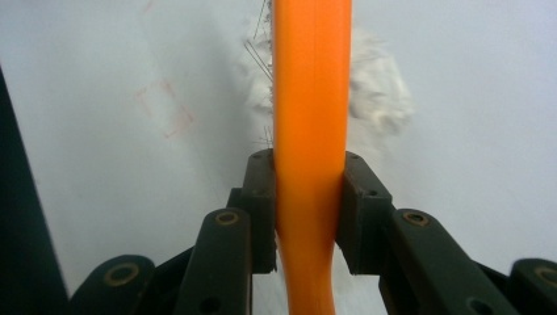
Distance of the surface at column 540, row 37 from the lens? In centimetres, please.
About 25.7 centimetres.

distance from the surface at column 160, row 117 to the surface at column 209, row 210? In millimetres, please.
About 80 millimetres.

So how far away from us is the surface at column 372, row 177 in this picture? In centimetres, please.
About 8.6 centimetres.

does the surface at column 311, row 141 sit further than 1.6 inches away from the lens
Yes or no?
Yes.

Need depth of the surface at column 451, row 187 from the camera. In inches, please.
About 8.4 inches.

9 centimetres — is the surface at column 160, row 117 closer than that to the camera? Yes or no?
No.

